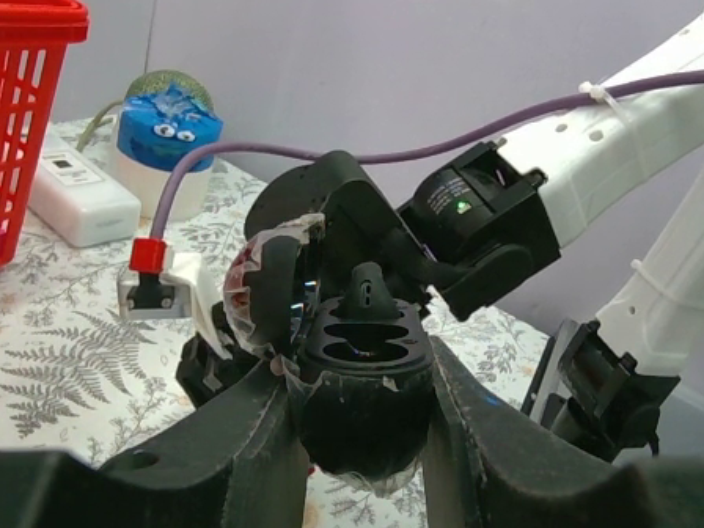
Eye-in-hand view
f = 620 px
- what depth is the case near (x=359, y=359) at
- 10.8 cm
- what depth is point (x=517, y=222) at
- 33.3 cm
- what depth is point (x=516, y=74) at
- 74.6 cm
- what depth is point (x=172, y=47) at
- 95.6 cm
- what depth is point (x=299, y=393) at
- 10.7 cm
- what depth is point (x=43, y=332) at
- 51.0 cm
